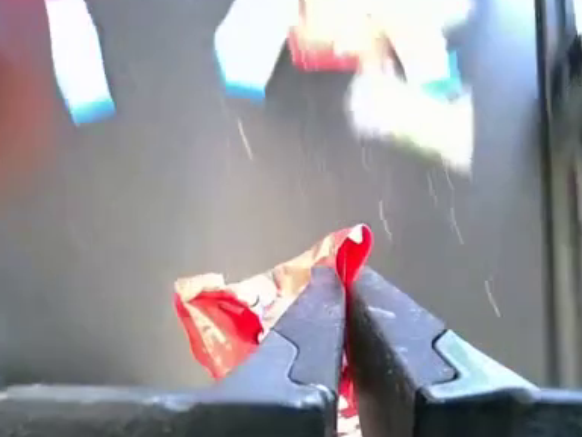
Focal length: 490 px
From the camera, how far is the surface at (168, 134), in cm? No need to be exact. I'd estimate 32 cm.
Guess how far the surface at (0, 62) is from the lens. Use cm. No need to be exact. 36 cm or so.
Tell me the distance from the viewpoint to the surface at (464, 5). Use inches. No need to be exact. It's roughly 13 in from the lens.
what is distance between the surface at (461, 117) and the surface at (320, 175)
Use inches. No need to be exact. Somewhere around 4 in.
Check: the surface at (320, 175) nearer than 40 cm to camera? yep
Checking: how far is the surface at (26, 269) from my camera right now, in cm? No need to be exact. 30 cm, roughly.
